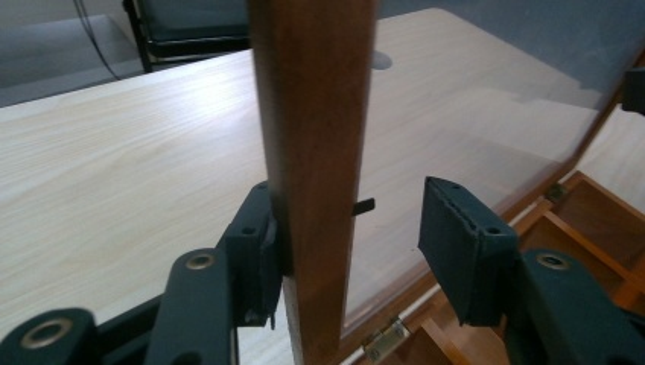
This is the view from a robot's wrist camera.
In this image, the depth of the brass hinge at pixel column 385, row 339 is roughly 15.9 centimetres.
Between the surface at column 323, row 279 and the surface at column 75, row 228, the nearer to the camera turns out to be the surface at column 323, row 279.
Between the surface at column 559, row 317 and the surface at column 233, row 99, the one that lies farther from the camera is the surface at column 233, row 99.
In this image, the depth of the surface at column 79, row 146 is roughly 27.1 centimetres.
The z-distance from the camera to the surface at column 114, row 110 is 30.5 centimetres.
